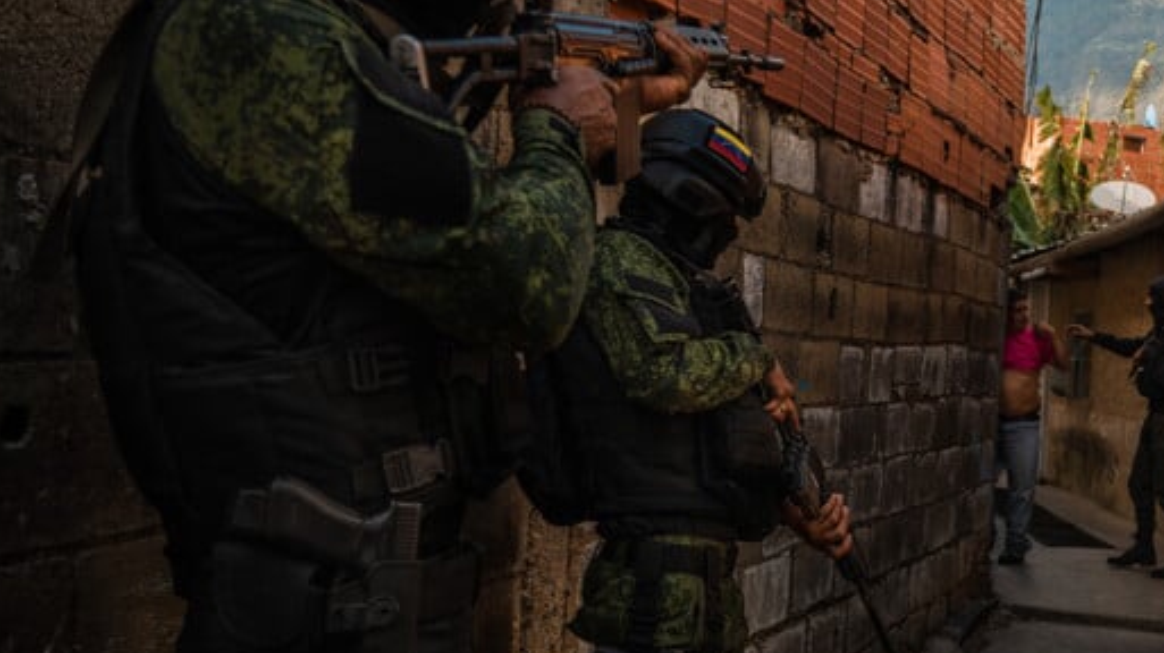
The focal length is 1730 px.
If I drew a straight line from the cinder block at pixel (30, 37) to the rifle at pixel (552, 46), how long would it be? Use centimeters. Around 54.0 centimeters, point to point.
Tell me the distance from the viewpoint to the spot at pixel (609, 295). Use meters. Estimated at 2.494 meters.
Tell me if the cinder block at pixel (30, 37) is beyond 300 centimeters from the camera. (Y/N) N
